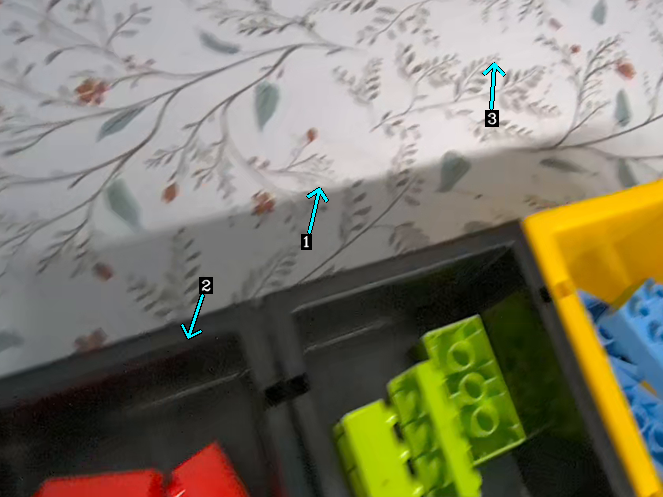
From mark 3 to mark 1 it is 0.156 meters.
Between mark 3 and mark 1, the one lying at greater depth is mark 3.
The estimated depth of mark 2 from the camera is 0.195 meters.
